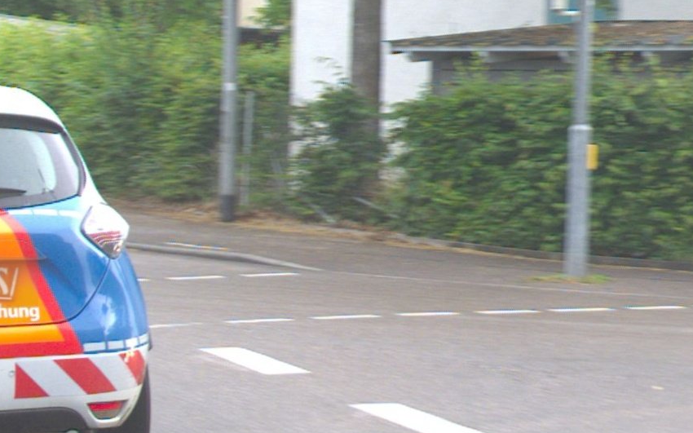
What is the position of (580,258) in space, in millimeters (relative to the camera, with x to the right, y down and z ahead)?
(2049, 368, 24425)

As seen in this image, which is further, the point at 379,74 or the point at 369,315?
the point at 379,74

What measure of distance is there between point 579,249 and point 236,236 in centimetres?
331

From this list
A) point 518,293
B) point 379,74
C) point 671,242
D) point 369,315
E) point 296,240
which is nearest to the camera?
point 369,315

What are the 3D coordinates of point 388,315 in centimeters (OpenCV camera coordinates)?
(28, 66, 1894)

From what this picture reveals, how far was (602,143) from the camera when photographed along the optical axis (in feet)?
73.0

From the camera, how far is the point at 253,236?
25.9 metres

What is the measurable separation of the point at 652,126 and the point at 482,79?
427cm

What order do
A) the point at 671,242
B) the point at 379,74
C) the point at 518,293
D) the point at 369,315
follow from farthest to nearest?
the point at 379,74, the point at 671,242, the point at 518,293, the point at 369,315

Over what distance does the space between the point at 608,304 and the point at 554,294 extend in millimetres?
963

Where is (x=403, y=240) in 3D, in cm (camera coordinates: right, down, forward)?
(53, 22, 2571)

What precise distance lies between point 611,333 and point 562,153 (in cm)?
722

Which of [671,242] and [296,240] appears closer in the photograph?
[671,242]

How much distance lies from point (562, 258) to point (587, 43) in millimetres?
3353

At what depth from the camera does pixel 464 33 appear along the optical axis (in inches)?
1339

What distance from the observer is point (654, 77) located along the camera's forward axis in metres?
24.3

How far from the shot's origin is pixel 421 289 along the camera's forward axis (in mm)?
21690

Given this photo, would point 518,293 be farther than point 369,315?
Yes

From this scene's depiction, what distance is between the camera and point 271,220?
91.7 feet

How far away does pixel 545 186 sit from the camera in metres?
24.7

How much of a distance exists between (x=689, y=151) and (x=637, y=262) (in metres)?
1.06

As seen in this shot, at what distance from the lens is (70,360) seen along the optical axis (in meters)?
10.0

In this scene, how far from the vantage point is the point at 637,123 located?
2426cm
